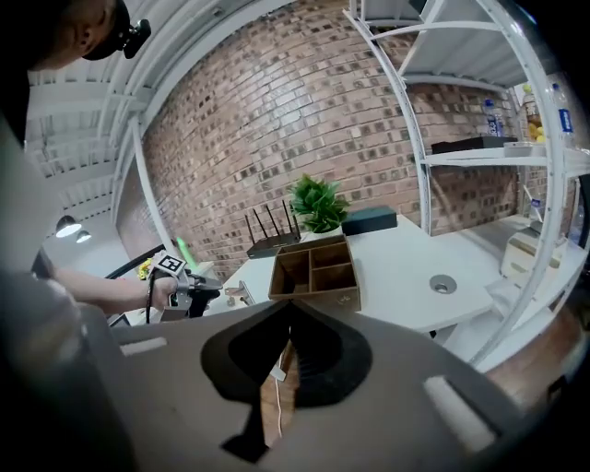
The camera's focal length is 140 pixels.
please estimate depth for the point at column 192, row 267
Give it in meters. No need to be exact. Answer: 0.80 m or so.
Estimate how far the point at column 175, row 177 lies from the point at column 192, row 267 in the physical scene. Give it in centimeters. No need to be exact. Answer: Estimated: 85 cm.
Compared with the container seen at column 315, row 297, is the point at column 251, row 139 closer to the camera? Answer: no
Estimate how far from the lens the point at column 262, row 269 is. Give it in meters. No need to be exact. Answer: I'd say 0.55 m.
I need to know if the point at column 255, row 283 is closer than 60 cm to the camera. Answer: yes
